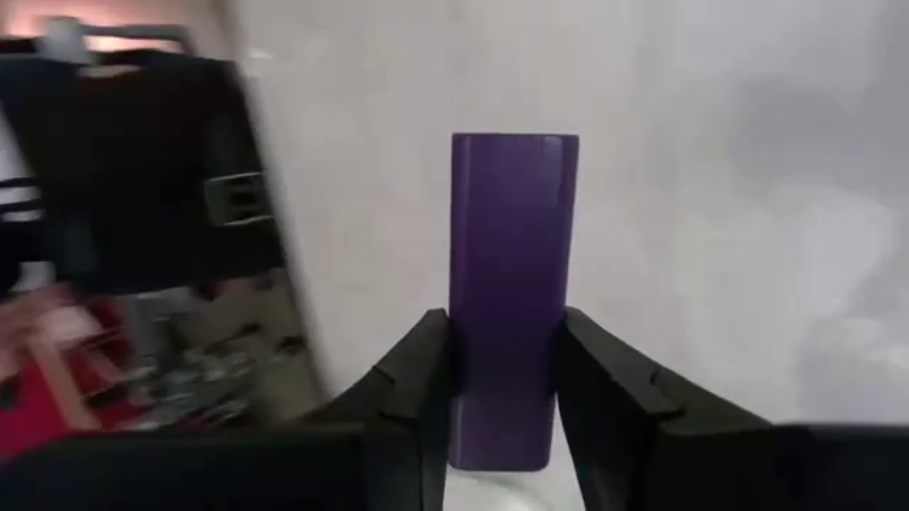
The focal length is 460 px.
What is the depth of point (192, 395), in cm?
206.4
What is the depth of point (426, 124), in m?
0.286
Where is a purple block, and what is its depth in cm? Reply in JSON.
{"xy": [513, 169], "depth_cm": 8.5}
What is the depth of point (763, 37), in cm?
16.2
